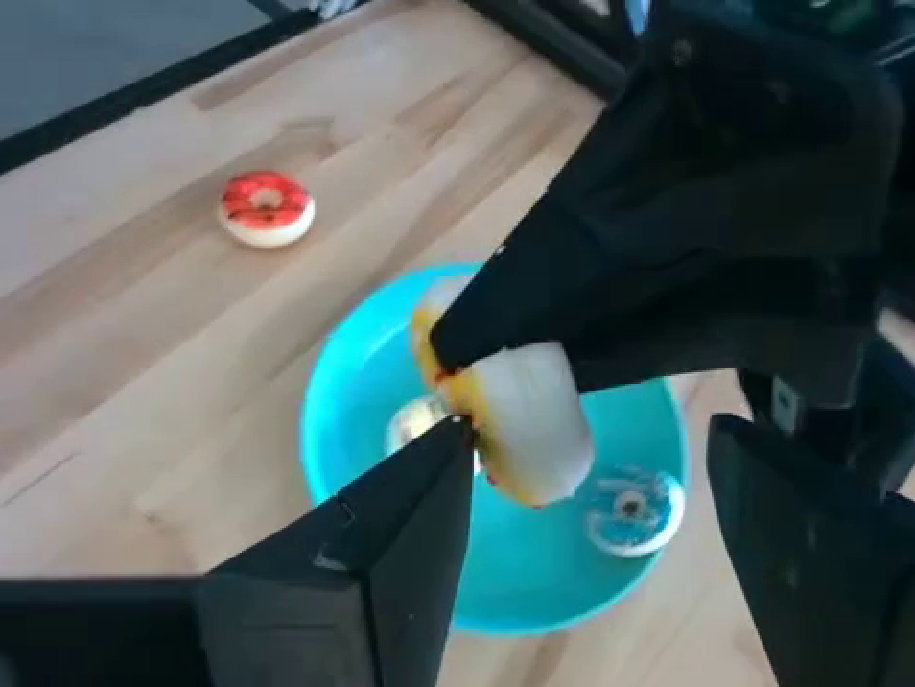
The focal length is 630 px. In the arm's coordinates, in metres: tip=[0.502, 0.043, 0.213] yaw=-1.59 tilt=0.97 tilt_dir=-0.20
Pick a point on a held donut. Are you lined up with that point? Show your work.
Held donut: pixel (520, 432)
Going straight down, the gripper lands at: (596, 461)
Offset right in the picture ≈ -0.015 m
Offset up in the picture ≈ 0.003 m
Picture right, in the arm's axes = (cos(yaw), sin(yaw)) = (cos(-1.59), sin(-1.59)) = (-0.019, -1.000)
Picture up, in the arm's axes = (-sin(yaw), cos(yaw)) = (1.000, -0.019)
Move = offset right × picture right + offset up × picture up = -0.015 × (-0.019, -1.000) + 0.003 × (1.000, -0.019) = (0.003, 0.015) m
Target = tip + move = (0.502, 0.043) + (0.003, 0.015) = (0.505, 0.058) m
Distance to move = √(0.003² + 0.015²) = 0.015 m
Lined up (within 0.02 m)? 0.015 < 0.02, so yes
